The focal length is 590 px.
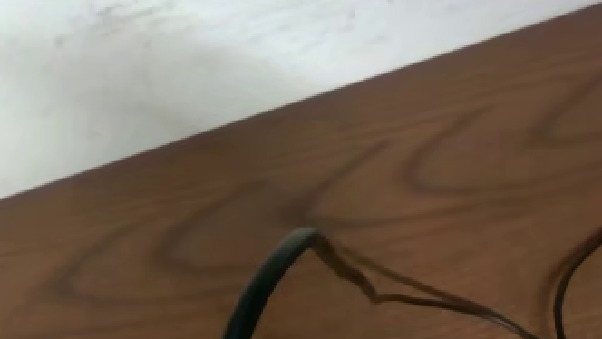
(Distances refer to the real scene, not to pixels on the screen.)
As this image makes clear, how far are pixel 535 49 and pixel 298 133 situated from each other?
214 mm

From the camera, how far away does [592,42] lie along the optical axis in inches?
21.36

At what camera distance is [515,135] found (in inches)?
19.53

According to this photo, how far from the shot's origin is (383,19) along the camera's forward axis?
18.96 inches

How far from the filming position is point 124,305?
16.86 inches

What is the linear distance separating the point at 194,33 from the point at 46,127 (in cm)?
13.7

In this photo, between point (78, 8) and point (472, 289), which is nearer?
point (78, 8)

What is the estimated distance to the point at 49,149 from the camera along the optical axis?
45.8cm

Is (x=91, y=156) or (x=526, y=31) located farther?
(x=526, y=31)

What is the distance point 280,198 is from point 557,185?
0.679 feet

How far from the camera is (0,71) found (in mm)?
380

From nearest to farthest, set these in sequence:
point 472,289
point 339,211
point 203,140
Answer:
point 472,289 < point 339,211 < point 203,140

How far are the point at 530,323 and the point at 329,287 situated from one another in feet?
0.45

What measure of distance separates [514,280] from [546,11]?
0.25 metres

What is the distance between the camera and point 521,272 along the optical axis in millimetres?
434

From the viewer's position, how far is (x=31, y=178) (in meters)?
0.48

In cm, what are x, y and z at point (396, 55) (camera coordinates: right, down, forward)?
(7.7, -9.5, 52.4)

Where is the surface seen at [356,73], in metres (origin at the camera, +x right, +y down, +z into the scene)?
(0.044, -0.081, 0.523)

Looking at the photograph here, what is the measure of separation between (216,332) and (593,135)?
0.33 metres

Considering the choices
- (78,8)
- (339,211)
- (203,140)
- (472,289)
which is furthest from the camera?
(203,140)

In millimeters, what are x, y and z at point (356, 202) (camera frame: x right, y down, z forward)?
(41, 26, 469)

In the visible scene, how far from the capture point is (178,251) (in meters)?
0.45

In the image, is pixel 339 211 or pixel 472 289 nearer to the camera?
pixel 472 289
